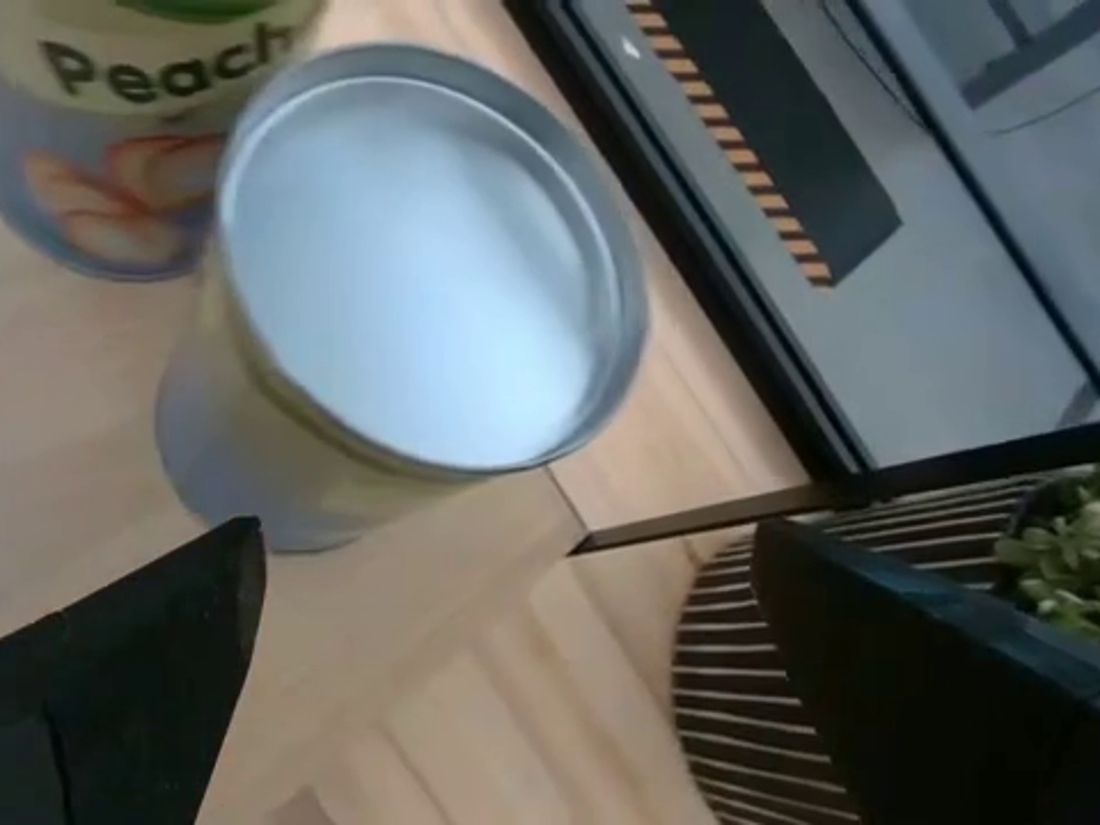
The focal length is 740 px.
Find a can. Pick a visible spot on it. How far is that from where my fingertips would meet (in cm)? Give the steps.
Where the fingertips would meet: at (524, 543), depth ≈ 10.9 cm
Can: at (406, 356), depth ≈ 10.0 cm
Ahead = object depth - fingertip depth = 10.0 - 10.9 = -0.9 cm
Right of the fingertips ≈ -1.7 cm
Down from the fingertips ≈ -2.7 cm
Total distance = sqrt(ahead^2 + right^2 + down^2) = sqrt((-0.9)^2 + (-1.7)^2 + (-2.7)^2) = 3.3 cm
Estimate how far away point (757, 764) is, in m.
0.240
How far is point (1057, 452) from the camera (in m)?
0.116
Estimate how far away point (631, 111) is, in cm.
33.1
